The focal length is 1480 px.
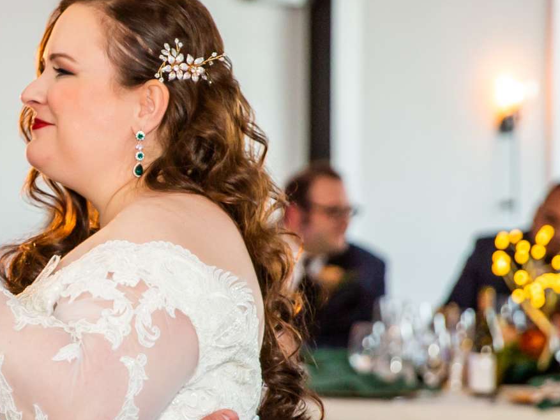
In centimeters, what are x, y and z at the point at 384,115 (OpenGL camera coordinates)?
(55, 50, -804)

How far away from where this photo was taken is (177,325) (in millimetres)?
1823

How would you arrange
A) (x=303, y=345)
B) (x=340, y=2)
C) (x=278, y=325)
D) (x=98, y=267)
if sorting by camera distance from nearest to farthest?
(x=98, y=267), (x=278, y=325), (x=303, y=345), (x=340, y=2)

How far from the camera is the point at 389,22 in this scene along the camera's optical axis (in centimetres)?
807

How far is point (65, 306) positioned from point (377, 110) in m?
6.31

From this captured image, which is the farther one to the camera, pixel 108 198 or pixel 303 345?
pixel 303 345

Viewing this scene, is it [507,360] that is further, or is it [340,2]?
[340,2]

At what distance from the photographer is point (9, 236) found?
7200mm

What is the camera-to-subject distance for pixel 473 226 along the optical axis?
26.9ft

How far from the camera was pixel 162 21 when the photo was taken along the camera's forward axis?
2.10 metres

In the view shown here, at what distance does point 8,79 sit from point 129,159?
514 centimetres

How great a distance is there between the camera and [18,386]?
5.40 ft

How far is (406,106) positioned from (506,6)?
0.82 meters

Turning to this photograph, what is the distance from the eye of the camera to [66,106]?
6.82 ft

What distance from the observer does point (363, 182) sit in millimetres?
7963

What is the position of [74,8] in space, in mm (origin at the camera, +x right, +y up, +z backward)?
(-294, 288, -2111)

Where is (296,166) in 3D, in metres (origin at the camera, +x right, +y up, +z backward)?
(0.09, 0.24, -8.46)

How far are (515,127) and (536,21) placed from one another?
0.62 metres

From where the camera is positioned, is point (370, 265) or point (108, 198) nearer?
point (108, 198)

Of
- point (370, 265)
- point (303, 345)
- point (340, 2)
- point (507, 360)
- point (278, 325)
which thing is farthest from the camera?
point (340, 2)

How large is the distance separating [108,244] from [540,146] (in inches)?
262

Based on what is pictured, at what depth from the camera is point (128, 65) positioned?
2086 mm

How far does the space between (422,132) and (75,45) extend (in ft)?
20.1
